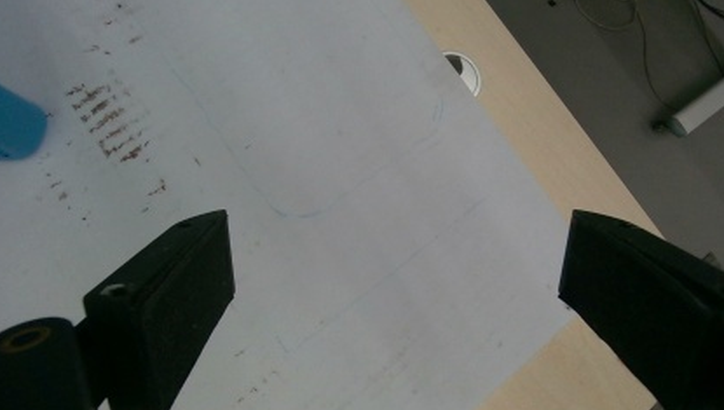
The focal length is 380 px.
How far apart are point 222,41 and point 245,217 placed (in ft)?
0.489

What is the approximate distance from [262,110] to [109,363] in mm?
270

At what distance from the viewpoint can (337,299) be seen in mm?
293

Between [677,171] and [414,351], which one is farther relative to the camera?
[677,171]

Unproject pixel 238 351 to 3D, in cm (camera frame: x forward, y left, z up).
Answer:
(27.5, 9.0, -10.7)

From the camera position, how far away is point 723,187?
3.858 feet

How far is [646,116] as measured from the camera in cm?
117.7

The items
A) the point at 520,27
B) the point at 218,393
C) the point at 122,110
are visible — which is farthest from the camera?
the point at 520,27

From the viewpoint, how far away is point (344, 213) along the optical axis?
30.4 cm

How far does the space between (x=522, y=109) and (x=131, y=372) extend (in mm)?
385

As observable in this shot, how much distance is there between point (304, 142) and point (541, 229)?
0.217 meters

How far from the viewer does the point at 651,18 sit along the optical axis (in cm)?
124.6

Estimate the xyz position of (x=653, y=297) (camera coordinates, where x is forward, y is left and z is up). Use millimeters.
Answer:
(68, -53, -17)

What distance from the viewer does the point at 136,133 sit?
289 millimetres

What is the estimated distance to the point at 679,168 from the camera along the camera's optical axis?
1.166 m

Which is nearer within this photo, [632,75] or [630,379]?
[630,379]

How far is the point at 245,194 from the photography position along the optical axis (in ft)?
0.965

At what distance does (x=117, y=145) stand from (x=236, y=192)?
0.312 ft

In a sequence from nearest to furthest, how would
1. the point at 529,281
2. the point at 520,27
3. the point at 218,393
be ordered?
the point at 218,393, the point at 529,281, the point at 520,27

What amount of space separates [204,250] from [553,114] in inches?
15.17

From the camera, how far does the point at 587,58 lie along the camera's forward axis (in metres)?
1.175

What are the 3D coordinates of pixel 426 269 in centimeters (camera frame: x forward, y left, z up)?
(30.8, -5.2, -5.2)

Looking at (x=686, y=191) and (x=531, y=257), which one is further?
(x=686, y=191)
